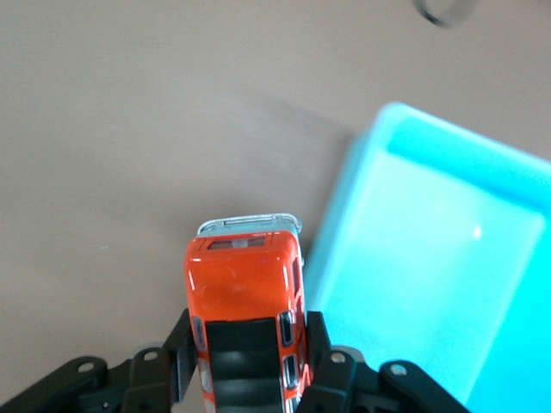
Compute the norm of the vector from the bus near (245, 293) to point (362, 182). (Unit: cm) ~23.9cm
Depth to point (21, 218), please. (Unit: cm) ~31.8cm
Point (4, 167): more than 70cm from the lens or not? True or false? False
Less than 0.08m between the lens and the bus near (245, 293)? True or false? False
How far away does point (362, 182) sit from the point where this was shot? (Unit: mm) ~336mm
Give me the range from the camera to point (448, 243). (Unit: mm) ~347mm
